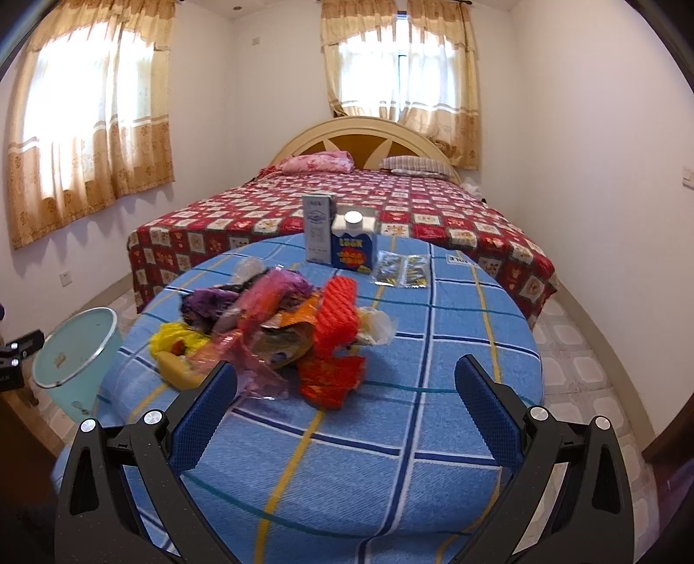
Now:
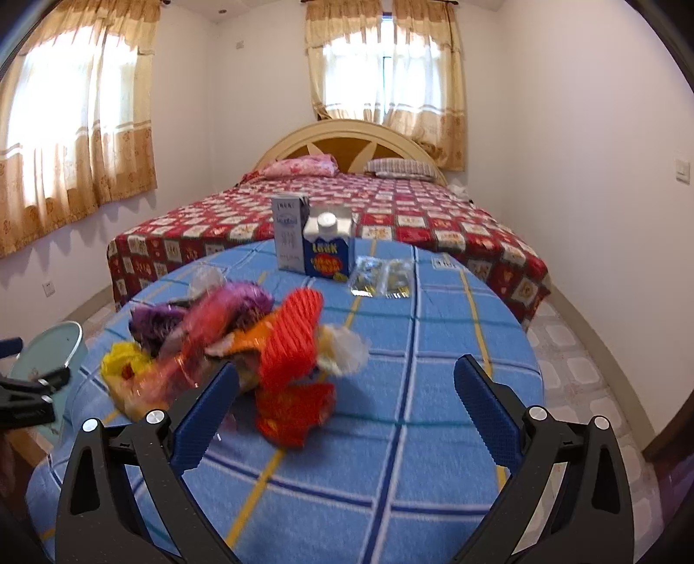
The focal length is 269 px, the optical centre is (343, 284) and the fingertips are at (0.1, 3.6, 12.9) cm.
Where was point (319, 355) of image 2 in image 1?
[359, 330]
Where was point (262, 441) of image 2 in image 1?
[304, 404]
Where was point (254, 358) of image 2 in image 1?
[304, 332]
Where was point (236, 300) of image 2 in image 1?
[282, 285]
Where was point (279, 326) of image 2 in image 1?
[325, 306]
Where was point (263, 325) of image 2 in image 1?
[307, 306]
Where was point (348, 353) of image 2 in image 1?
[382, 328]
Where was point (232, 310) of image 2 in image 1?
[280, 293]
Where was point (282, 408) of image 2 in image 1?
[324, 375]
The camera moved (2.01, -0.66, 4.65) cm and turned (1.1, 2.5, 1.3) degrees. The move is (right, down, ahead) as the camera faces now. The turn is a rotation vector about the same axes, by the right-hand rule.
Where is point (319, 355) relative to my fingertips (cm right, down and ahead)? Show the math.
In image 1: (359, 330)
Lens distortion: small
Without the rotation = (359, 330) rotated by (-1.1, -2.5, -1.3) degrees = (348, 335)
Parallax in x = 348 - 319 = 29 px
Pixels from centre = 348 - 343 = 5 px
Depth = (focal length * move right - pixels from centre * move ahead) / parallax = (269 * 2.01 - 5 * 4.65) / 29 = (540.69 - 23.25) / 29 = 517.44 / 29 = 17.8 cm
Right of the camera: about -1.6 cm
Down from the camera: about 4.9 cm
From the fingertips = (right, down, depth) - fingertips = (-1.6, 4.9, 17.8) - (0.1, 3.6, 12.9) = (-1.7, 1.3, 4.9) cm
Between the fingers? no
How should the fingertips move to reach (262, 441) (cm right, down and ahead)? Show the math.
In image 1: (304, 404)
Lens distortion: too large to triangulate
Depth: about 17.1 cm
Right of the camera: about -6.1 cm
Down from the camera: about 11.8 cm
From the fingertips = (right, down, depth) - fingertips = (-6.1, 11.8, 17.1) - (0.1, 3.6, 12.9) = (-6.2, 8.2, 4.2) cm
Between the fingers? no
